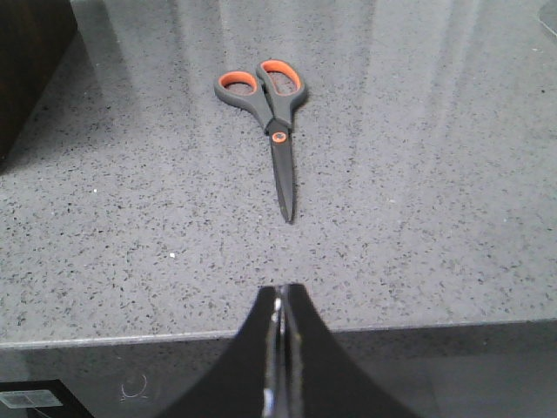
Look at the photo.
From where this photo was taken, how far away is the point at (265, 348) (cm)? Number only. 8.2
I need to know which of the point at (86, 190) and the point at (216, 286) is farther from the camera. point at (86, 190)
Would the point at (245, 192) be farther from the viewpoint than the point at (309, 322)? Yes
